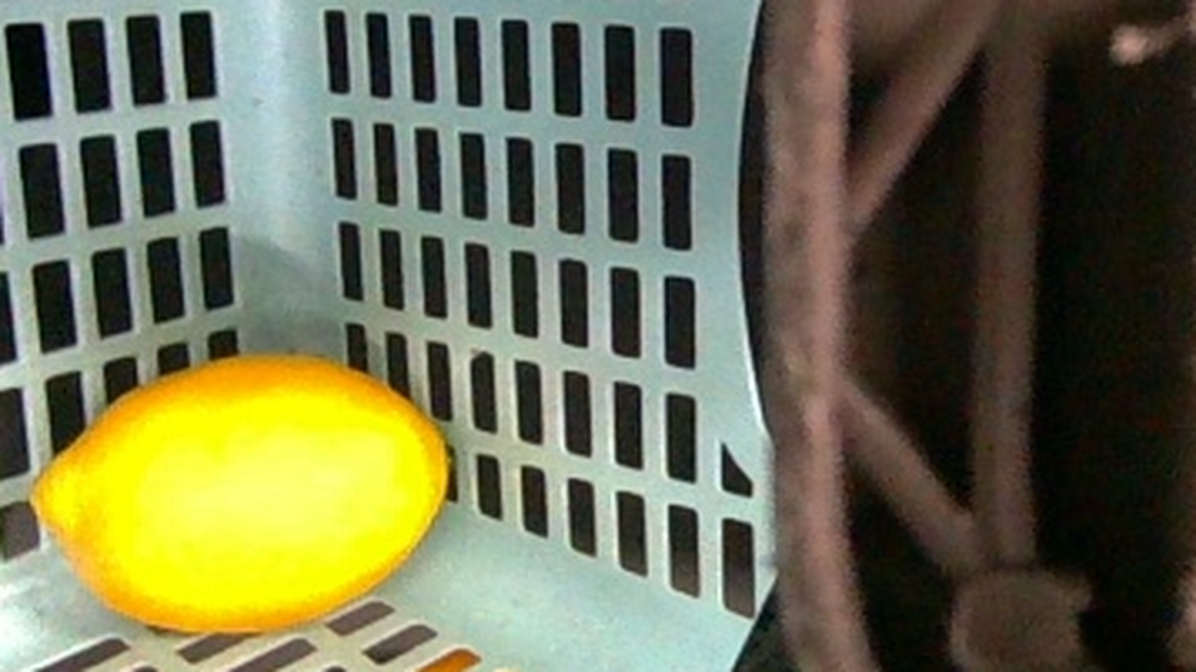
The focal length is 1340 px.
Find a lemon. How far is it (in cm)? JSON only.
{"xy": [242, 493], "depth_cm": 29.6}
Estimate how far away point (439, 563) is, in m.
0.33
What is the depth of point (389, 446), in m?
0.32
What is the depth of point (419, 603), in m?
0.32
